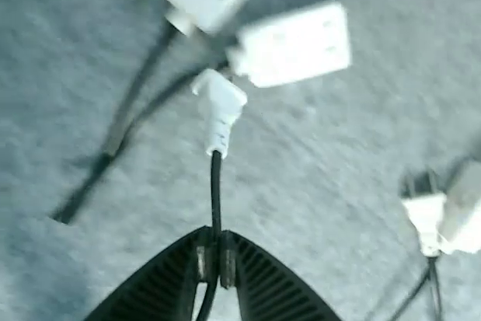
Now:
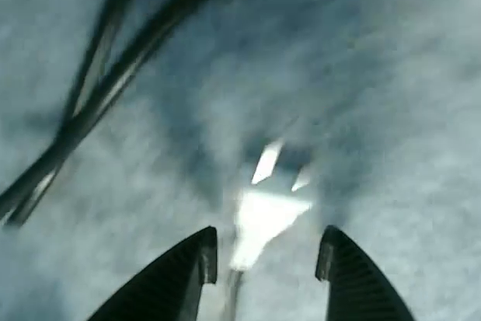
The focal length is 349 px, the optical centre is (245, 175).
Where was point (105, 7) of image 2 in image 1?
[127, 102]
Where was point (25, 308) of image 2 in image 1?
[61, 303]
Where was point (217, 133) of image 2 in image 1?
[188, 160]
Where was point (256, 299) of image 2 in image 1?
hidden
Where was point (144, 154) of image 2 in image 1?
[148, 177]
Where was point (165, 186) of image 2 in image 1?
[160, 195]
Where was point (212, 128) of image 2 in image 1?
[185, 158]
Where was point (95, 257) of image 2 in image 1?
[115, 252]
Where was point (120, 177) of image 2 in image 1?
[133, 193]
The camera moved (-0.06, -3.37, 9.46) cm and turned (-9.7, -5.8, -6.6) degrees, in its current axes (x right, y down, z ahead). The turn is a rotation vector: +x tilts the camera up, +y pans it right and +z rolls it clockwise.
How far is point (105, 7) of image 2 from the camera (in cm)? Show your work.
In image 1: (127, 102)
Lens distortion: small
Corrected for the turn = (127, 102) rotated by (9.7, 5.8, 6.6) degrees = (173, 29)
Shift in x = 173 - 105 = 68 px
Pixels from centre = 173 - 245 = -72 px
Depth = (focal length × move right - pixels from centre × move ahead) / shift = (349 × (-0.06) - (-72) × 9.46) / 68 = (-20.94 - (-681.12)) / 68 = 660.18 / 68 = 9.7 cm
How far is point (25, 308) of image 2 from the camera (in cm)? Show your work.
In image 1: (61, 303)
Lens distortion: small
Corrected for the turn = (61, 303) rotated by (9.7, 5.8, 6.6) degrees = (101, 217)
Shift in y = 217 - 308 = -91 px
Pixels from centre = 217 - 175 = 42 px
Depth = (focal length × move down - pixels from centre × move ahead) / shift = (349 × (-3.37) - 42 × 9.46) / (-91) = (-1176.13 - 397.32) / (-91) = -1573.45 / (-91) = 17.3 cm
